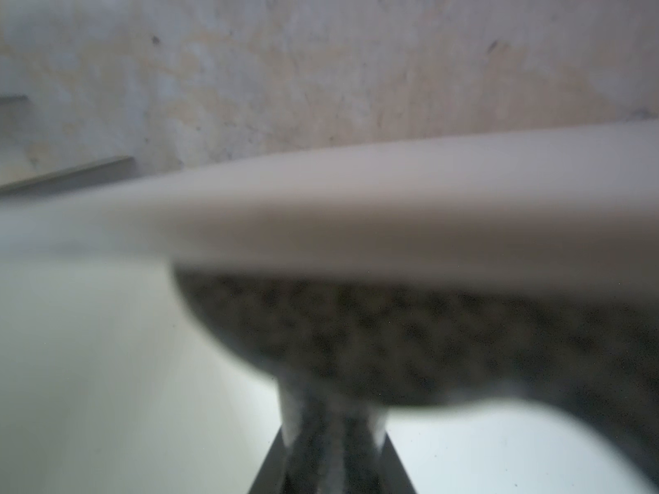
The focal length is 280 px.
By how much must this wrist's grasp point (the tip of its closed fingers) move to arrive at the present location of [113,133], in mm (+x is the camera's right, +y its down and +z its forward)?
(-80, -92, 9)

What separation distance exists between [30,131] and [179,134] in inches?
2.53

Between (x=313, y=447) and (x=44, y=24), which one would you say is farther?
(x=44, y=24)

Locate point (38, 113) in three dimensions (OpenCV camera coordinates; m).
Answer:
(-0.106, -0.046, 0.105)

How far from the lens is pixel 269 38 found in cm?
7.9

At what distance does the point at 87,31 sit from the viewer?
0.089 m

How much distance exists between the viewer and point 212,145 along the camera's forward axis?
9.6 cm

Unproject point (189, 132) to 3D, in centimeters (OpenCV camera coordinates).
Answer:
(-4.7, -3.6, 9.6)

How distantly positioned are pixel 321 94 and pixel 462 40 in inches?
1.48

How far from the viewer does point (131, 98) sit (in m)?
0.095

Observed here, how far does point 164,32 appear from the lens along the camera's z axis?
8.4 centimetres

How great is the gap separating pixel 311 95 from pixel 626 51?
0.243 feet

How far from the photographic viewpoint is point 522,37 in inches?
2.60

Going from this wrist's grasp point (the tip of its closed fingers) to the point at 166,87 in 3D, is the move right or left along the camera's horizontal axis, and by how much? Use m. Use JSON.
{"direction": "left", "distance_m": 0.054}

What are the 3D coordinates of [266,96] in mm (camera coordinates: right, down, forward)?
(-19, -42, 86)

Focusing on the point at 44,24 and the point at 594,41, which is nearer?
the point at 594,41

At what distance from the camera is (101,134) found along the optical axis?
103 millimetres

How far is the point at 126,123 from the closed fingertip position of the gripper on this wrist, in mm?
119

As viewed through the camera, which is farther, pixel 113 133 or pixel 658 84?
pixel 113 133

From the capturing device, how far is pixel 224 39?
0.267 feet

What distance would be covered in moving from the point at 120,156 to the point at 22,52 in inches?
1.54

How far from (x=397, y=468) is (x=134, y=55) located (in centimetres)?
13.1

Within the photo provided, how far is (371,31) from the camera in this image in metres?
0.073
